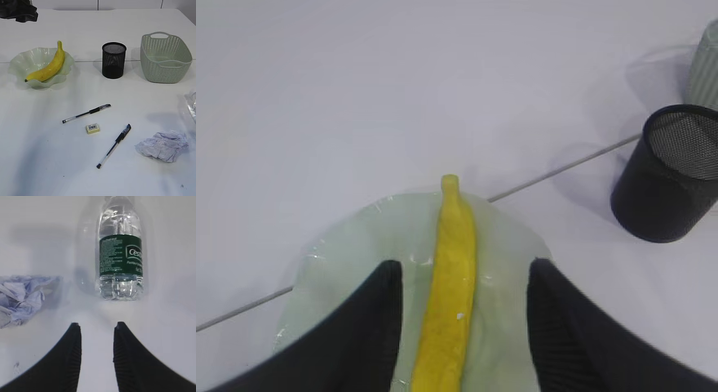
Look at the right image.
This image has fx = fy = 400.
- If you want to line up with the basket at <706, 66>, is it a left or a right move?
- Right, that's it.
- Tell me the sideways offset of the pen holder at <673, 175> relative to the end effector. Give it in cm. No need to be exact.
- Approximately 16 centimetres right.
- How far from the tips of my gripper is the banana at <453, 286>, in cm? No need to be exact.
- Something like 21 centimetres.
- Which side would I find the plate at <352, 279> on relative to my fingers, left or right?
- Left, as far as I can tell.
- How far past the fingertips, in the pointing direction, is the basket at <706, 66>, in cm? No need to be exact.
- Still 33 centimetres.
